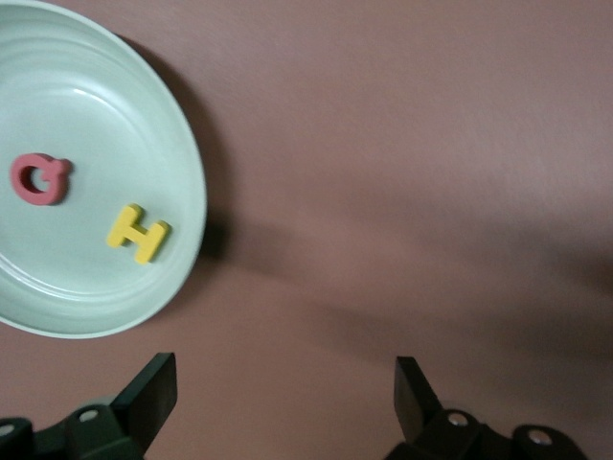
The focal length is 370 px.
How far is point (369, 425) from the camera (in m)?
0.28
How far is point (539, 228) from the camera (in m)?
0.24
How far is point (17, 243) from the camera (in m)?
0.25
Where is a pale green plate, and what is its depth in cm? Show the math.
Pixel: (81, 100)
Opposite edges: (102, 28), (102, 334)
Apparent size = 334 − 28 = 306 px
Actual size ≈ 18.3 cm
Distance = focal length × actual size / apparent size = 370 × 18.3 / 306 = 22.1 cm
